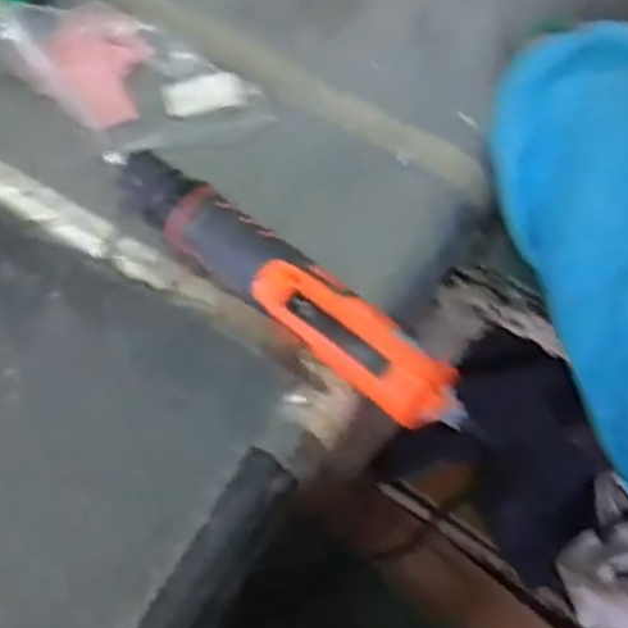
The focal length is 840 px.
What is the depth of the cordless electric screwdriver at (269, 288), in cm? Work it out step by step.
Opposite edges: (121, 163), (461, 422)
Actual size parallel to the image plane ≈ 24.1 cm
Apparent size = √((461 − 121)² + (422 − 163)²) = 427 px
Distance = focal length × actual size / apparent size = 840 × 24.1 / 427 = 47.4 cm
